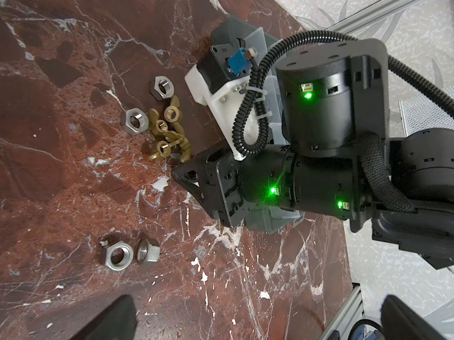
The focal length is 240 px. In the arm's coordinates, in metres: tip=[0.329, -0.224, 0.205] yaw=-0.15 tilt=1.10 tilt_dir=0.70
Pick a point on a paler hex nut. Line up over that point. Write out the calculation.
Paler hex nut: pixel (136, 122)
Going straight down, the gripper lands at: (77, 275)
Offset right in the picture ≈ 0.029 m
Offset up in the picture ≈ 0.143 m
Picture right, in the arm's axes = (cos(yaw), sin(yaw)) = (cos(-0.15), sin(-0.15)) = (0.989, -0.149)
Picture up, in the arm's axes = (-sin(yaw), cos(yaw)) = (0.149, 0.989)
Move = offset right × picture right + offset up × picture up = 0.029 × (0.989, -0.149) + 0.143 × (0.149, 0.989) = (0.050, 0.137) m
Target = tip + move = (0.329, -0.224) + (0.050, 0.137) = (0.379, -0.087) m
Length of the move = √(0.050² + 0.137²) = 0.146 m
Lined up to begin with (within 0.02 m)? 0.146 ≥ 0.02, so no
